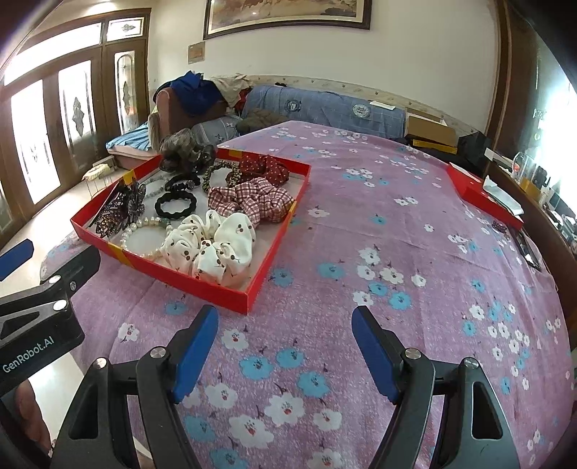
depth to point (340, 95)	1.481 meters
estimated depth of point (312, 302)	0.185 meters
point (109, 194) observed depth	0.242 meters
point (214, 322) z distance from camera	0.103 meters
point (115, 278) distance to camera	0.172 meters
point (301, 301) distance from lens	0.186 meters
point (115, 278) distance from point (214, 322)	0.150 meters
camera range to point (244, 119)	1.702 meters
